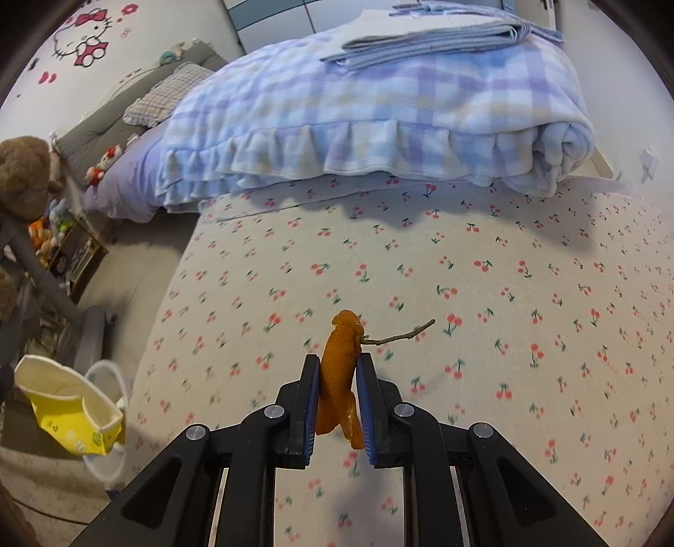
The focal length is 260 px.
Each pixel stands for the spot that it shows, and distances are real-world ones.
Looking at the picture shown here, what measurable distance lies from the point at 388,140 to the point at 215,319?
0.24m

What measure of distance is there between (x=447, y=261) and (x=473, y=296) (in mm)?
41

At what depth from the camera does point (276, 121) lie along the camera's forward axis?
0.24 metres

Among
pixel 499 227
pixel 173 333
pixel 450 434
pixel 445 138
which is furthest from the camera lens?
pixel 173 333

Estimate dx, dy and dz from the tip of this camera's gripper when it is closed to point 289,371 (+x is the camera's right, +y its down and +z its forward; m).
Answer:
(-0.041, 0.024, 0.069)

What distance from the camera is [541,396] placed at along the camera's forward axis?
0.14 metres

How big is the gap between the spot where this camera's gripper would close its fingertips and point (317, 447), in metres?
0.08

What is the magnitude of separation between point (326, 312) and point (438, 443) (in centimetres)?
16.5

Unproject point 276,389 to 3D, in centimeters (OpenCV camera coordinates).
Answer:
(-5.0, 7.4, 19.3)

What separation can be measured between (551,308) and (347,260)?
7.60 inches

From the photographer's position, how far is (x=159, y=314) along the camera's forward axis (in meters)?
0.27

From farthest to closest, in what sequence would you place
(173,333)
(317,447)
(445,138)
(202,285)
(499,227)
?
(202,285) > (173,333) > (499,227) > (445,138) > (317,447)

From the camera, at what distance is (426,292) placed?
206 millimetres

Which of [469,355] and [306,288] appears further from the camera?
[306,288]

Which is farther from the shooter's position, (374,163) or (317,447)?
(374,163)

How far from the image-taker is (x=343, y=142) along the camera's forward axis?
21.6 cm

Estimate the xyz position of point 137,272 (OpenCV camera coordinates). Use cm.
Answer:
(-87.1, -10.3, 87.4)

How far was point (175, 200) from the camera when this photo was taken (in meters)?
0.39

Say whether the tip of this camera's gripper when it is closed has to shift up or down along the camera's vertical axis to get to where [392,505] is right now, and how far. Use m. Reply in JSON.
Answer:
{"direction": "down", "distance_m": 0.106}

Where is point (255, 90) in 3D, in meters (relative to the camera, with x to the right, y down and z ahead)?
(-0.107, -0.263, 0.242)

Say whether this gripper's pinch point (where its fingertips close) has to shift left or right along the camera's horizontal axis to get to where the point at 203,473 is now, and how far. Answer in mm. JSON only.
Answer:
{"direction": "left", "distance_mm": 38}

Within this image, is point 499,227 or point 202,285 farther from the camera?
point 202,285

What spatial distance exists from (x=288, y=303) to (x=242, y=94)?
292mm

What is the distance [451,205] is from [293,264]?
17.7cm

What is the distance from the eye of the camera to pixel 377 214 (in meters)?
0.26

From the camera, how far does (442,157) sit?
0.658ft

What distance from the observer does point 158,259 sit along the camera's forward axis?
34.05 inches
